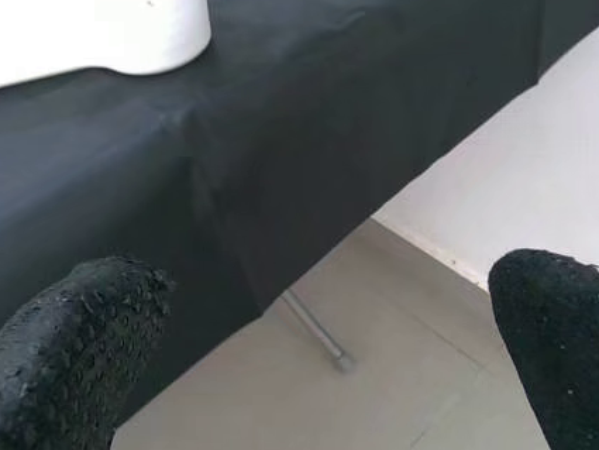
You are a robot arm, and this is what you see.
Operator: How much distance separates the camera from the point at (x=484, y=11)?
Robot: 36.8 cm.
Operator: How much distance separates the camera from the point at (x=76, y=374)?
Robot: 6.9 cm.
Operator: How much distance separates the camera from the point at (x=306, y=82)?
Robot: 29.8 cm.
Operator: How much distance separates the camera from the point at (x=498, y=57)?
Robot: 39.7 cm.
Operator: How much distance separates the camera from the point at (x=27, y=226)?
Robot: 23.2 cm.
